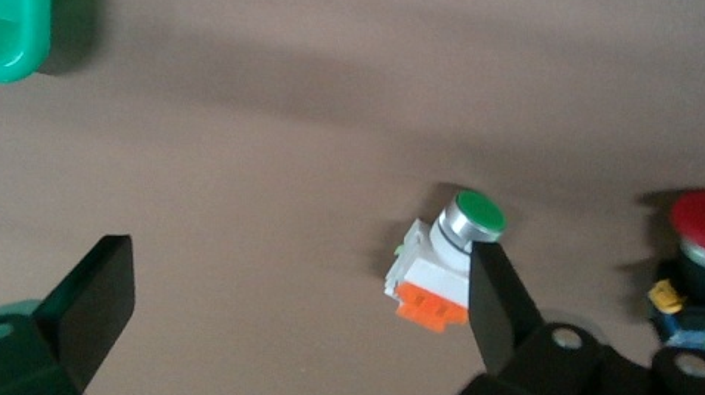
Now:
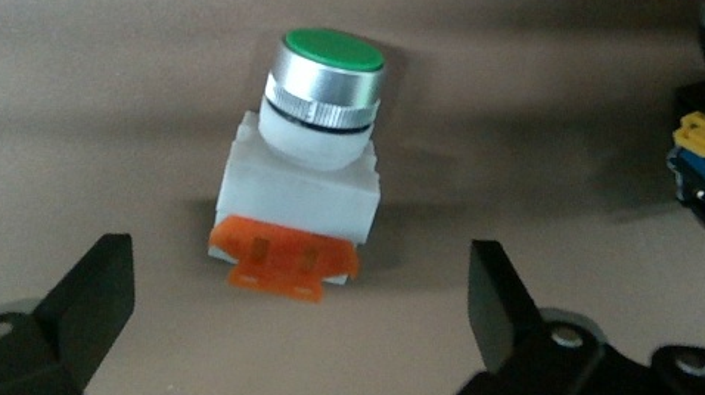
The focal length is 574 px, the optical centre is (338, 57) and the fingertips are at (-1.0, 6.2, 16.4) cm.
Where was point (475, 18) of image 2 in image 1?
[563, 203]
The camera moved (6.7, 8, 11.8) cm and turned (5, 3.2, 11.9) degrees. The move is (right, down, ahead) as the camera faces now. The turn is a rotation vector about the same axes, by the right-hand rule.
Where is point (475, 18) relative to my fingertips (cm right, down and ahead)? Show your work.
Same point in image 1: (563, 203)
Lens distortion: small
Without the rotation = (563, 203) rotated by (-5, -3.2, -11.9) degrees = (562, 207)
Shift in y = 207 - 18 = 189 px
Pixels from centre = 207 - 57 = 150 px
Depth = (focal length * move down - pixels from centre * move ahead) / shift = (574 * 8 - 150 * 11.8) / 189 = (4592 - 1770) / 189 = 2822 / 189 = 14.9 cm
Right of the camera = (x - centre x) * depth / focal length = (475 - 338) * 14.9 / 574 = 3.6 cm
Down from the camera = (y - centre y) * depth / focal length = (18 - 57) * 14.9 / 574 = -1.0 cm
From the fingertips = (right, down, depth) - fingertips = (3.6, -1.0, 14.9) - (-1.0, 6.2, 16.4) = (4.6, -7.2, -1.5) cm
Between the fingers? no
